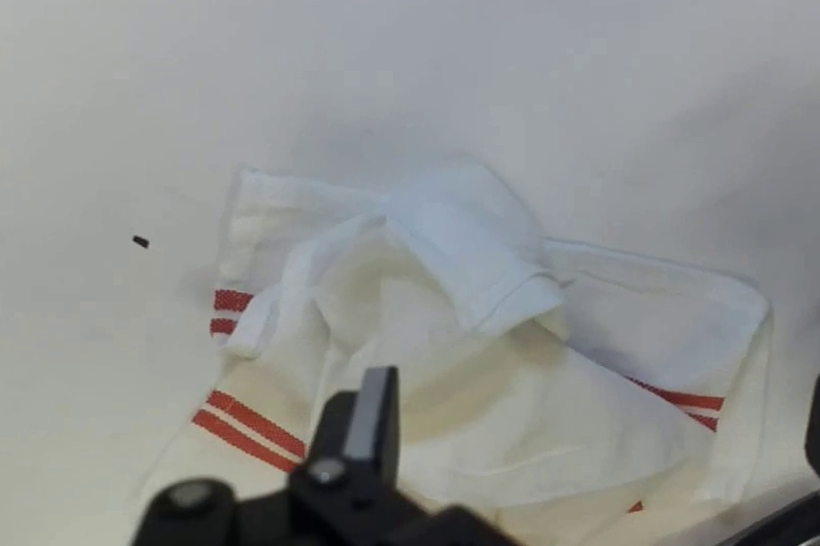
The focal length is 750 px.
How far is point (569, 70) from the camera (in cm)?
33.6
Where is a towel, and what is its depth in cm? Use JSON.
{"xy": [570, 347], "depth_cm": 39.8}
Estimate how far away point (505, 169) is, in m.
0.354
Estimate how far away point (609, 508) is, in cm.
43.3
